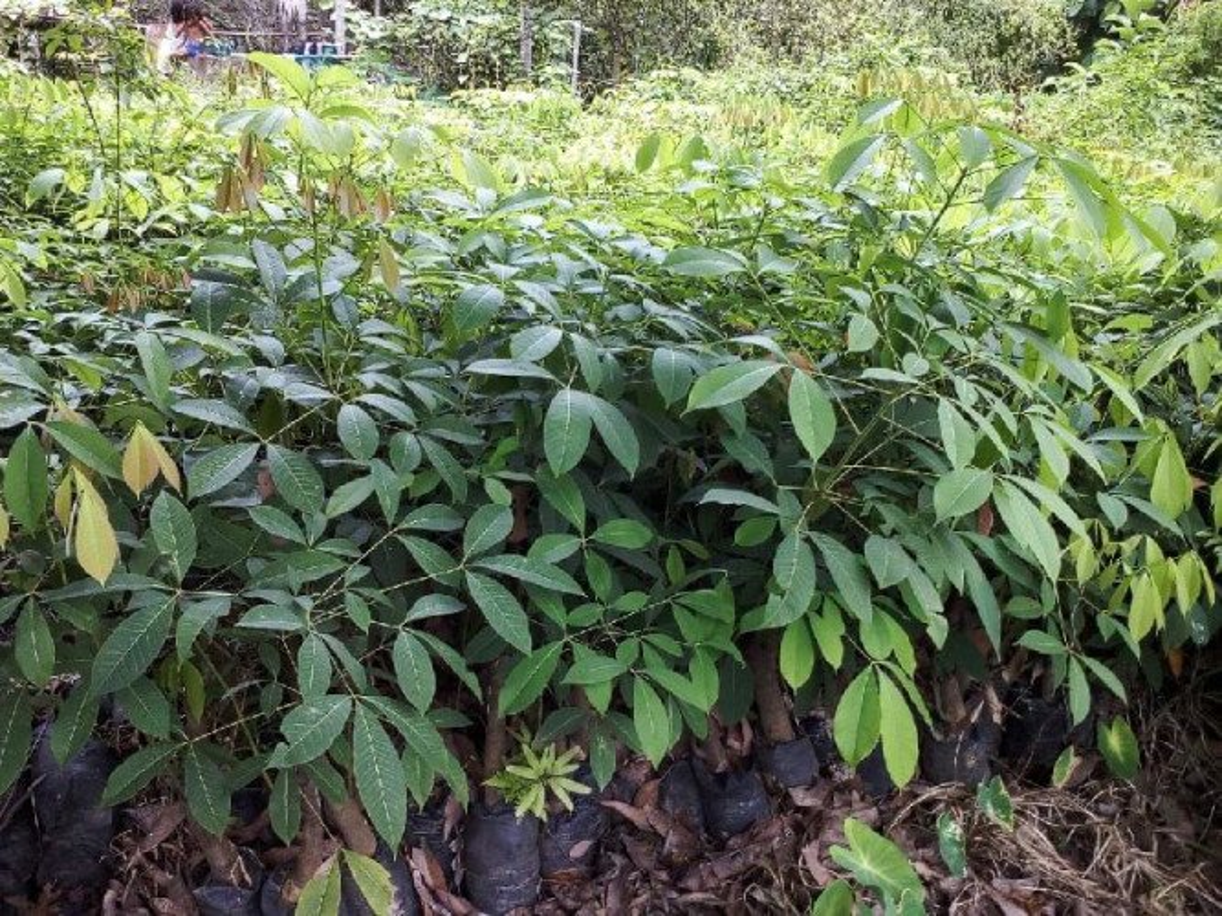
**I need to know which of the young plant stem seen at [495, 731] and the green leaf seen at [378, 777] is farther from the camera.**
young plant stem

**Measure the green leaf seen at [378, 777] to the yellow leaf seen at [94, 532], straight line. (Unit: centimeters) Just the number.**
35.6

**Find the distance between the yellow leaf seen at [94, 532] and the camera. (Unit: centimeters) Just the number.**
117.5

